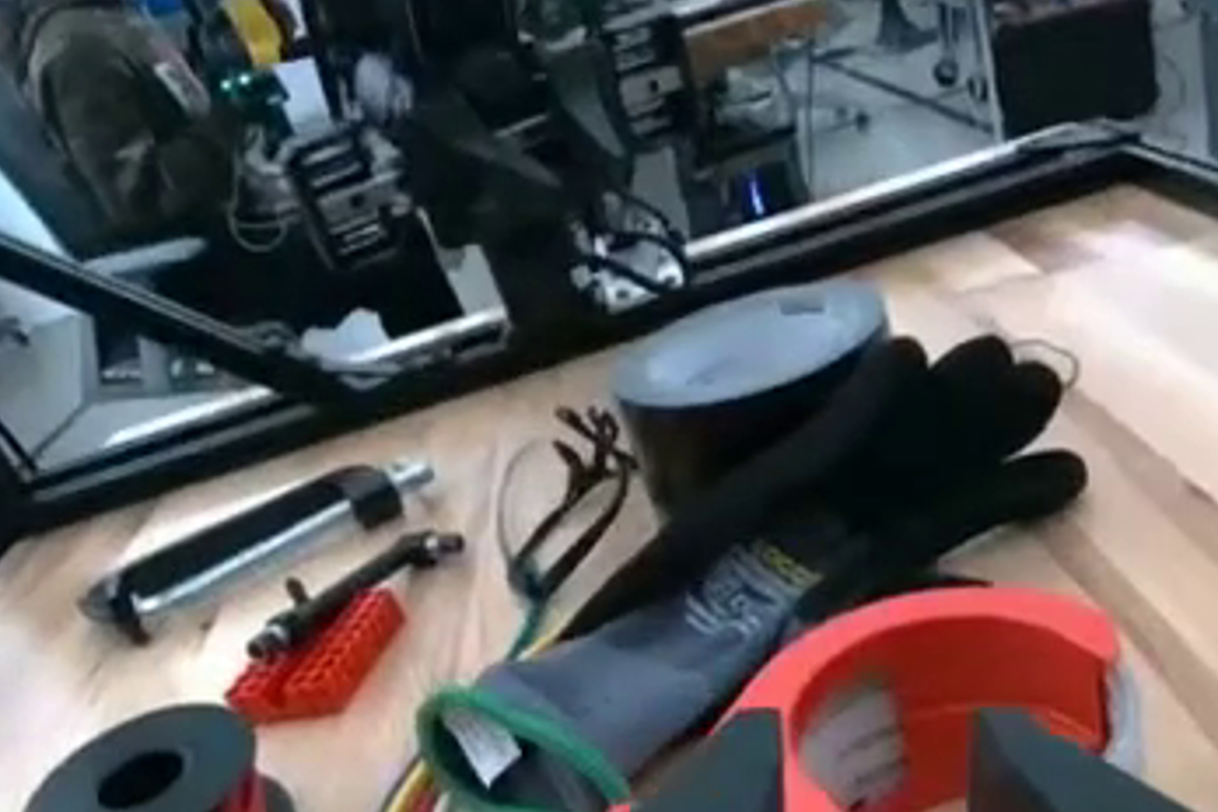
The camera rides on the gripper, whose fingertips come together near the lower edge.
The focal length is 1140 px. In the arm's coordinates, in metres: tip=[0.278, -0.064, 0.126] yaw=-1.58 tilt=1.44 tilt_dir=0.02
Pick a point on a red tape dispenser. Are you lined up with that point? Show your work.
Red tape dispenser: at (876, 687)
Spot straight below the gripper: below the image
Gap right in the image ≈ -0.006 m
Gap up in the image ≈ 0.140 m
Image right, in the arm's axes = (cos(yaw), sin(yaw)) = (cos(-1.58), sin(-1.58)) = (-0.009, -1.000)
Image up, in the arm's axes = (-sin(yaw), cos(yaw)) = (1.000, -0.009)
Move = gap right × image right + gap up × image up = -0.006 × (-0.009, -1.000) + 0.140 × (1.000, -0.009) = (0.140, 0.005) m
Goal = tip + move = (0.278, -0.064) + (0.140, 0.005) = (0.418, -0.059) m
Length of the move = √(0.140² + 0.005²) = 0.140 m
Lined up (within 0.02 m)? 0.140 ≥ 0.02, so no
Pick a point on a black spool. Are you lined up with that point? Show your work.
Black spool: at (127, 803)
Spot straight below the gripper: below the image
Gap right in the image ≈ -0.239 m
Gap up in the image ≈ 0.182 m
Image right, in the arm's axes = (cos(yaw), sin(yaw)) = (cos(-1.58), sin(-1.58)) = (-0.009, -1.000)
Image up, in the arm's axes = (-sin(yaw), cos(yaw)) = (1.000, -0.009)
Move = gap right × image right + gap up × image up = -0.239 × (-0.009, -1.000) + 0.182 × (1.000, -0.009) = (0.184, 0.237) m
Goal = tip + move = (0.278, -0.064) + (0.184, 0.237) = (0.462, 0.173) m
Length of the move = √(0.184² + 0.237²) = 0.300 m
Lined up (within 0.02 m)? 0.300 ≥ 0.02, so no
